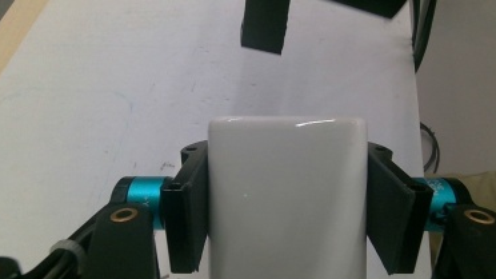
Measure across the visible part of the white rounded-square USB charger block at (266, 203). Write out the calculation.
True span: about 4.0 cm
Endpoints: (210, 203), (364, 203)
Span in the image = 364 - 210 = 154 px
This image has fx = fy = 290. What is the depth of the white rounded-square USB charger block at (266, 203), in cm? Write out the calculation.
Distance = focal length * true span / span in the image = 290 * 4.0 / 154 = 7.5 cm
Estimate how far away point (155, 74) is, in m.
0.34
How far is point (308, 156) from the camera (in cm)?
7.2
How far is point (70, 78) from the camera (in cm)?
35.2
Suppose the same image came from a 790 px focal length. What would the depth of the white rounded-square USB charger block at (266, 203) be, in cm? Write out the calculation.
Distance = focal length * true span / span in the image = 790 * 4.0 / 154 = 20.5 cm
